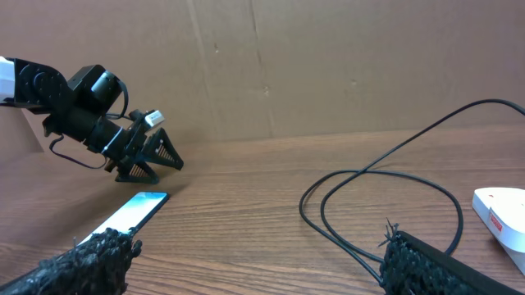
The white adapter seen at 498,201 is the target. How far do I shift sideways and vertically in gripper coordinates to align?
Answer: Go 26.4 centimeters right and 10.7 centimeters down.
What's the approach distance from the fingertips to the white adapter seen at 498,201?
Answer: That'd be 17.2 centimeters.
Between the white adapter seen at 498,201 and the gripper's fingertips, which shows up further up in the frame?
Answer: In the frame, the white adapter seen at 498,201 appears further up.
